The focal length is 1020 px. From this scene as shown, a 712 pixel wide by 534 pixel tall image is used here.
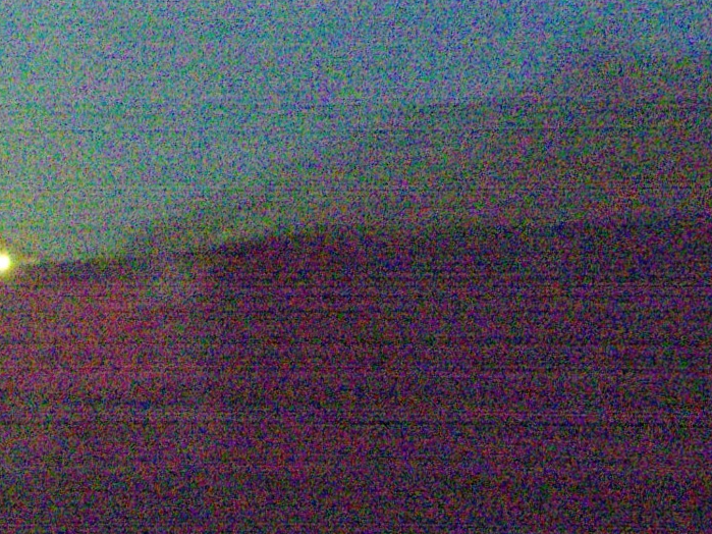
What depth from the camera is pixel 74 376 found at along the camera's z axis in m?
9.91

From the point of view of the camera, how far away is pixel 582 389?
6969 millimetres

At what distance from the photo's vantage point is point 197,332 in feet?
29.5

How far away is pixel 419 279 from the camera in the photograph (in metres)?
7.73

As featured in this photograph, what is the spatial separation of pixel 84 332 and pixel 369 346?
3.41 metres

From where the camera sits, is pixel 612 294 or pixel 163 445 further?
pixel 163 445

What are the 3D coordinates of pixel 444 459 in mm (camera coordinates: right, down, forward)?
(519, 1134, 6200)

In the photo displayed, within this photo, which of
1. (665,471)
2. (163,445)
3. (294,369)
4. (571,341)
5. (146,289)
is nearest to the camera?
(665,471)

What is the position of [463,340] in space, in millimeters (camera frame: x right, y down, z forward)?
(757, 521, 7422)

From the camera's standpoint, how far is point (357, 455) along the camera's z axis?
669 cm

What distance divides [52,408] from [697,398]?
5567mm

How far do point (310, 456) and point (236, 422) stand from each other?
44.1 inches

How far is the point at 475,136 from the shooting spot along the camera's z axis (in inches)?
1399

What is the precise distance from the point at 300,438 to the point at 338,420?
115 centimetres

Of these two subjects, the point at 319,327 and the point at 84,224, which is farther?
the point at 84,224

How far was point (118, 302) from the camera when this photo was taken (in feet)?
31.4

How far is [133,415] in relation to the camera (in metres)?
8.44

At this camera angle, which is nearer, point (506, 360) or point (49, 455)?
point (506, 360)

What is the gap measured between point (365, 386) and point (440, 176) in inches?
109

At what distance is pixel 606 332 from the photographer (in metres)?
6.90

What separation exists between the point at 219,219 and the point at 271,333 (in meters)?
1.06

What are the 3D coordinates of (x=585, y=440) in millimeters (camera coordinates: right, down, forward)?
(1368, 1028, 6314)

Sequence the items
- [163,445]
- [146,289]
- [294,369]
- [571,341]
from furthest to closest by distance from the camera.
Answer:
[146,289]
[294,369]
[163,445]
[571,341]
